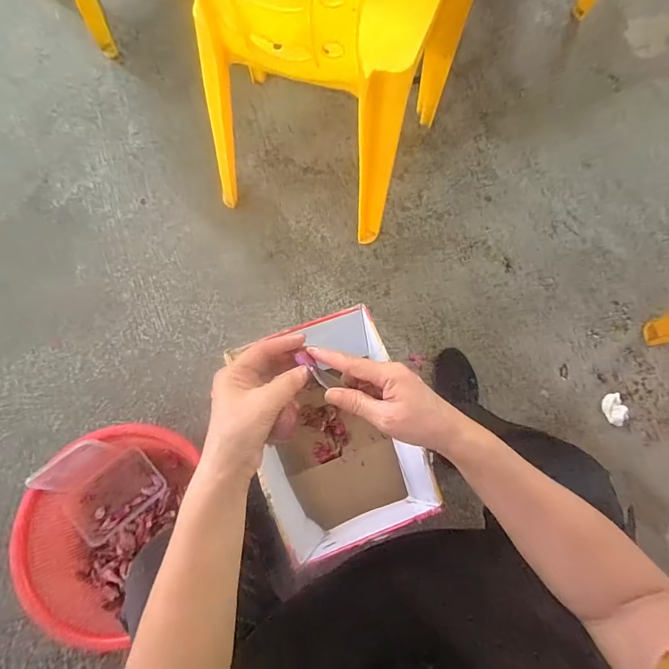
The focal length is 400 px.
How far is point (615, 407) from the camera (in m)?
0.860
